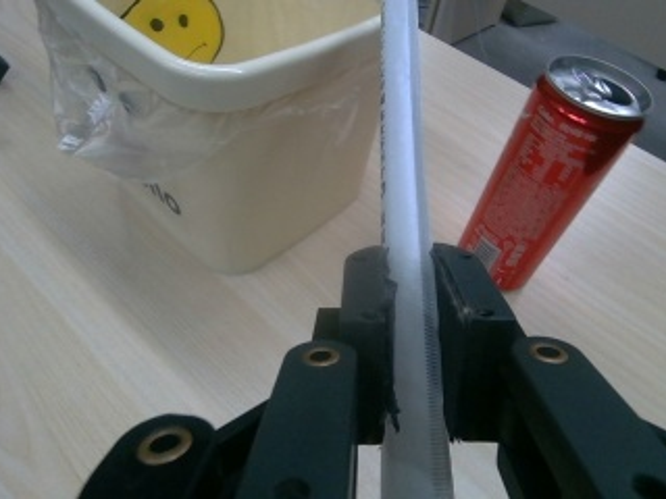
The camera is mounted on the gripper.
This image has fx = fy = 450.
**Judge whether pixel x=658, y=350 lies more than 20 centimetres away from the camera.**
yep

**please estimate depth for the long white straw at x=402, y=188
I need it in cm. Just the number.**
10.9

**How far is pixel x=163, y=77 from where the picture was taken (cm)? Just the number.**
18.3

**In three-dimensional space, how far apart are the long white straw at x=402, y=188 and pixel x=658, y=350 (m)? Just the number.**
0.289

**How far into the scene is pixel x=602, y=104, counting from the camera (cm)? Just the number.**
20.5

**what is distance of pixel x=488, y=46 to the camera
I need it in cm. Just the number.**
191.3

